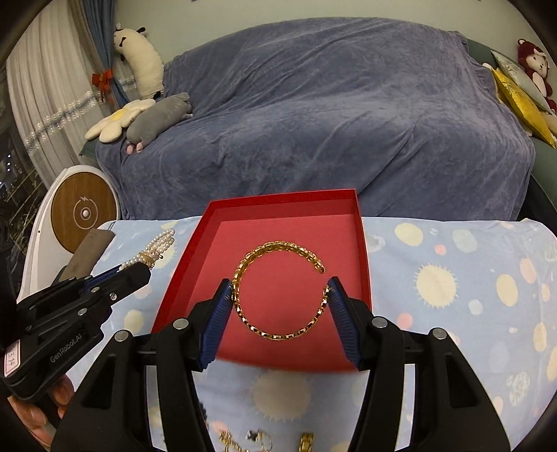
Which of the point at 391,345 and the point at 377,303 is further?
the point at 377,303

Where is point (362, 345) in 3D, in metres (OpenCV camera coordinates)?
(0.031, 0.045, 0.066)

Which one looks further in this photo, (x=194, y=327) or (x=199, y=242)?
(x=199, y=242)

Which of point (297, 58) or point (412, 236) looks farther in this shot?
point (297, 58)

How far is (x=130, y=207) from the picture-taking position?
1.041 m

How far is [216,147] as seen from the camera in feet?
2.471

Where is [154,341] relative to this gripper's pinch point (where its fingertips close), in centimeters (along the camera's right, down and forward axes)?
(-5.2, 1.1, -6.2)

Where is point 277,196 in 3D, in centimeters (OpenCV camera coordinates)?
(-0.1, -4.5, 32.2)

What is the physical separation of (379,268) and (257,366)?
0.191 meters

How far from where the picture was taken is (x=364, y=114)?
0.615 metres

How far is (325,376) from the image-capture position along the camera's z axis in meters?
0.178

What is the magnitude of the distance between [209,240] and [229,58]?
1210 millimetres

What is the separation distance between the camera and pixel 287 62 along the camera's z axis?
2.691 ft

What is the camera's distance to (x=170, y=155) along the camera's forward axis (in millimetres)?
814

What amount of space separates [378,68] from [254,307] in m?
1.091

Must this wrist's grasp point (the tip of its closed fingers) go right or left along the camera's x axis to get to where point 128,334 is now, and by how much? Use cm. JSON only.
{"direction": "left", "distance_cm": 6.1}

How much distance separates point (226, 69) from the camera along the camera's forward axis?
0.989 meters

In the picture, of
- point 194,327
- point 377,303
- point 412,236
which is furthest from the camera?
point 412,236

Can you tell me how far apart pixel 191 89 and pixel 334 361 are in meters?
1.505

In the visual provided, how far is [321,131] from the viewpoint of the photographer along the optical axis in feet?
2.083

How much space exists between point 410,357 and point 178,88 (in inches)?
63.70

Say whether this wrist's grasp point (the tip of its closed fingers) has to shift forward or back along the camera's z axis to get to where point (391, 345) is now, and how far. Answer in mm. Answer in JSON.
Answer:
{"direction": "back", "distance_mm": 69}

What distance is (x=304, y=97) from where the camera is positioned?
82.8 centimetres

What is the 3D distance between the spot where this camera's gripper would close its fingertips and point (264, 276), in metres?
0.158

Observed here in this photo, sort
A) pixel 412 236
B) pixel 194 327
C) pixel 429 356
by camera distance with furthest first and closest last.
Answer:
pixel 412 236 > pixel 194 327 > pixel 429 356

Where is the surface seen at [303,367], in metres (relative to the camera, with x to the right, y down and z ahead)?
(0.026, 0.149, 0.189)

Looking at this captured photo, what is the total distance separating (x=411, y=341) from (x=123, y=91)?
195.8cm
